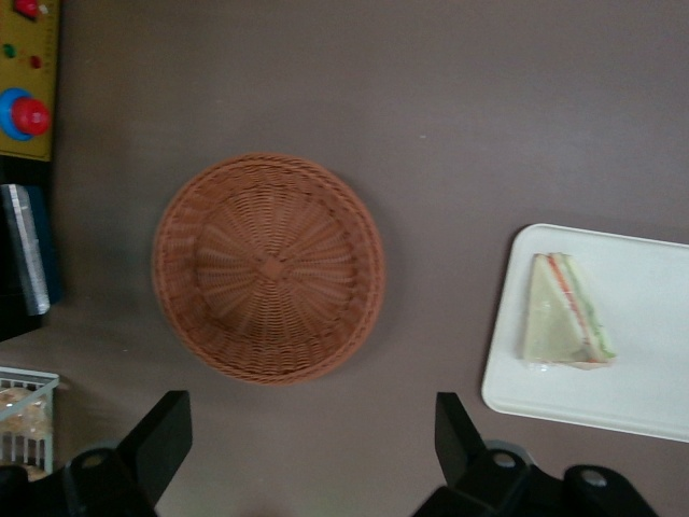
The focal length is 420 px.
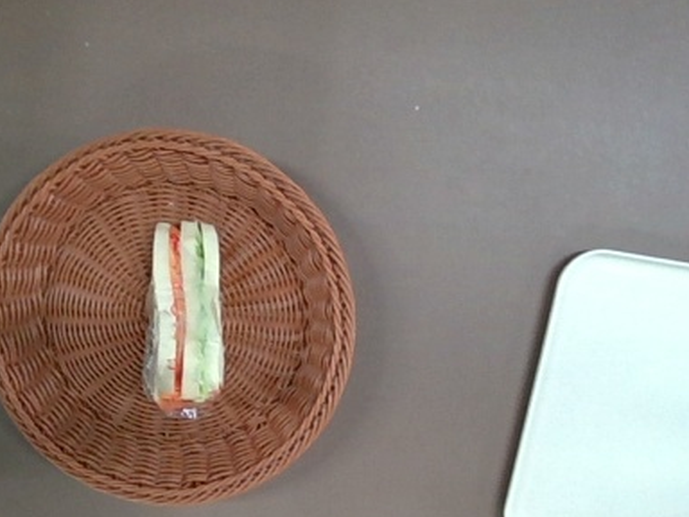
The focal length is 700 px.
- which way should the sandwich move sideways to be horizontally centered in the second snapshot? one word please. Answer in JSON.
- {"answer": "right"}
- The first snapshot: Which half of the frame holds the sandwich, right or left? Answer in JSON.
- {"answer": "right"}
